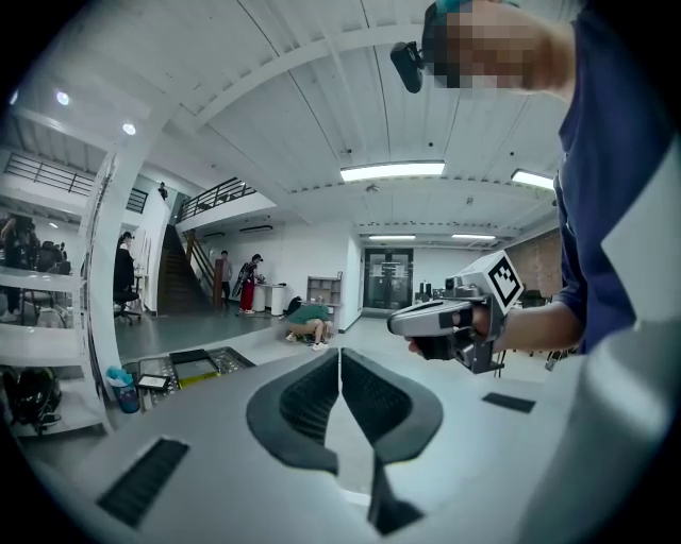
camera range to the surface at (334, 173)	231 cm.
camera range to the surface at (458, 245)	499 cm.
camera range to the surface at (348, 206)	339 cm.
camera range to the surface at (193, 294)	315 cm.
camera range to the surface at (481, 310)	17 cm.
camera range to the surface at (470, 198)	243 cm.
